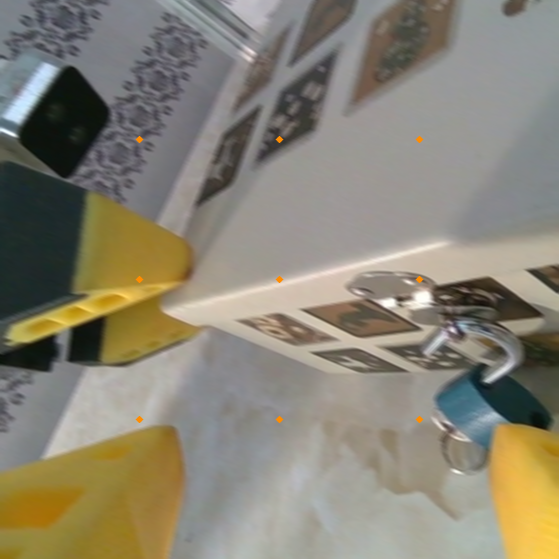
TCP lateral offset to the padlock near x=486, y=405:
0.040 meters right
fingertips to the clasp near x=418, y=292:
0.038 meters
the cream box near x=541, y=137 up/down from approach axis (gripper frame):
0.055 meters up
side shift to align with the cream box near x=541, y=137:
0.033 meters right
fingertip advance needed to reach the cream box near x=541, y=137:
0.013 meters
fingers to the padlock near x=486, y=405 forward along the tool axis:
0.034 meters
